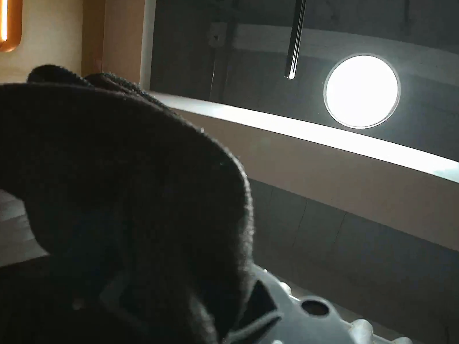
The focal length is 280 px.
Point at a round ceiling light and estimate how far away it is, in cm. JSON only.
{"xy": [361, 90], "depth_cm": 157.3}
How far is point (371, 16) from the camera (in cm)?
267.9
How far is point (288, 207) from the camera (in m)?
3.844
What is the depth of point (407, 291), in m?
3.206
